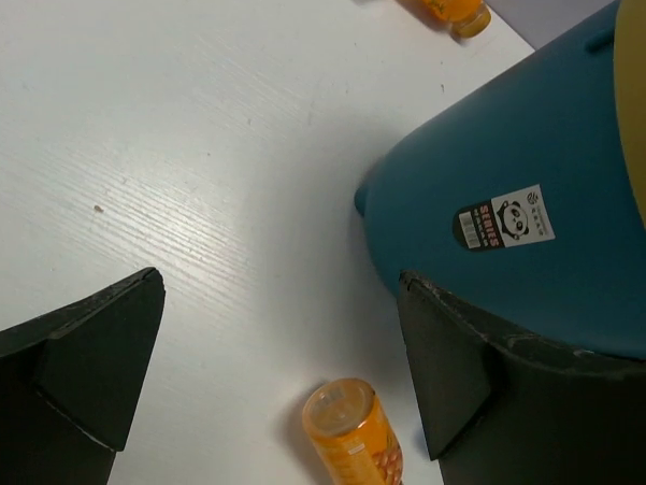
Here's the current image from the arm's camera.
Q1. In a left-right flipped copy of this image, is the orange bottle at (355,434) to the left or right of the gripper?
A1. left

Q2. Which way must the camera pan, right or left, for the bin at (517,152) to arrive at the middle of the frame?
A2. right

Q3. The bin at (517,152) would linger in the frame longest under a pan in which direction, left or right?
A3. right

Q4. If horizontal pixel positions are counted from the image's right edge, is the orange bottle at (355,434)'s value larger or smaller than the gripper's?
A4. smaller

